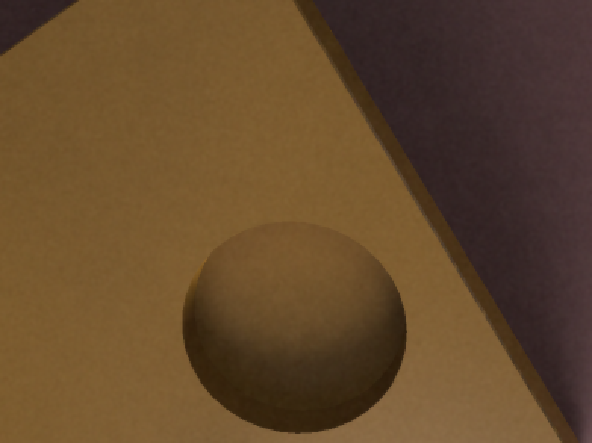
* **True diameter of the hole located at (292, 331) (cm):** 4.6 cm
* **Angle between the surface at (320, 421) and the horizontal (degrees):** 90°
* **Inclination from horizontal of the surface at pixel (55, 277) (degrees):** 0°
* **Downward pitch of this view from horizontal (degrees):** 75°
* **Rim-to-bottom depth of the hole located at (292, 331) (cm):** 1.0 cm
